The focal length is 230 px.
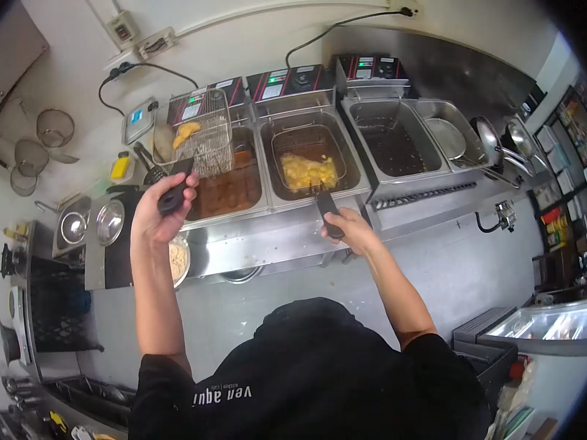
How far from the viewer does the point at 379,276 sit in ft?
1.32

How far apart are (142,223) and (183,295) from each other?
4.692 ft

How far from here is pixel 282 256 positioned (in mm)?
698

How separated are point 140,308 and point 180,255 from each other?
17.48 inches

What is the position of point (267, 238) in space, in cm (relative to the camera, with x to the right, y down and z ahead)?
(-7.9, 5.7, 69.4)

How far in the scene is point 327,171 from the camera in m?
0.69

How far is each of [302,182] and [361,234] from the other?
0.32m

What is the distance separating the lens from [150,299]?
0.26 meters

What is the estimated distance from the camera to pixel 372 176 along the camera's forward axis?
0.58 metres

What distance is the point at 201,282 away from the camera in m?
1.43

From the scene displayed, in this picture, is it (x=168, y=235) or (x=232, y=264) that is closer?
(x=168, y=235)

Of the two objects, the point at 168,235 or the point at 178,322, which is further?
the point at 178,322

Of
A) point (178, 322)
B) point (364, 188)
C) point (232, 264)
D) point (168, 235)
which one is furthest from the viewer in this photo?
point (232, 264)

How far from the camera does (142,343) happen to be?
0.851ft

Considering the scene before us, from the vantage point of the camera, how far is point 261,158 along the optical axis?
61.9 cm

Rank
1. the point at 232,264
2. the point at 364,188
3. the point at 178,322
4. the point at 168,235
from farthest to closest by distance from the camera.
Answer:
the point at 232,264, the point at 364,188, the point at 178,322, the point at 168,235

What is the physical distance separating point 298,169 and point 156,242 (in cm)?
51.1

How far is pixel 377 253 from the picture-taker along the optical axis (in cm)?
40.3

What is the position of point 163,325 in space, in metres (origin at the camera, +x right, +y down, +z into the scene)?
(-0.195, 0.160, 0.273)

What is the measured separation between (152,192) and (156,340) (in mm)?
224

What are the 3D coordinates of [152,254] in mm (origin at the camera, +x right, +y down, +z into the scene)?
(-193, 47, 264)

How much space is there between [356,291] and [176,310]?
1247 mm
